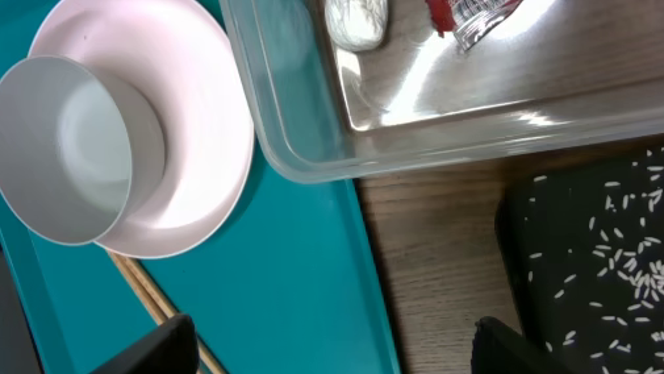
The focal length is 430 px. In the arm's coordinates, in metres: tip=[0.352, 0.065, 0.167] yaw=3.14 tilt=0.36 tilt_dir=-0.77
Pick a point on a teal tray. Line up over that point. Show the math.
Teal tray: pixel (276, 287)
Where the gripper would land: (409, 190)
Offset right in the image ≈ -0.089 m
Offset up in the image ≈ -0.074 m
Image right, in the arm's axes = (cos(yaw), sin(yaw)) = (cos(3.14), sin(3.14)) = (-1.000, 0.002)
Image up, in the arm's axes = (-sin(yaw), cos(yaw)) = (-0.002, -1.000)
Move = offset right × image right + offset up × image up = -0.089 × (-1.000, 0.002) + (-0.074) × (-0.002, -1.000) = (0.089, 0.074) m
Target = tip + move = (0.352, 0.065) + (0.089, 0.074) = (0.441, 0.139) m
Distance to move = √(0.089² + 0.074²) = 0.116 m
Already lined up (within 0.02 m)? 0.116 ≥ 0.02, so no
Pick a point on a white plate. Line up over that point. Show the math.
White plate: pixel (128, 25)
Where the gripper would land: (409, 190)
Offset right in the image ≈ -0.194 m
Offset up in the image ≈ 0.105 m
Image right, in the arm's axes = (cos(yaw), sin(yaw)) = (cos(3.14), sin(3.14)) = (-1.000, 0.002)
Image up, in the arm's axes = (-sin(yaw), cos(yaw)) = (-0.002, -1.000)
Move = offset right × image right + offset up × image up = -0.194 × (-1.000, 0.002) + 0.105 × (-0.002, -1.000) = (0.194, -0.105) m
Target = tip + move = (0.352, 0.065) + (0.194, -0.105) = (0.546, -0.040) m
Distance to move = √(0.194² + (-0.105)²) = 0.221 m
Already lined up (within 0.02 m)? 0.221 ≥ 0.02, so no
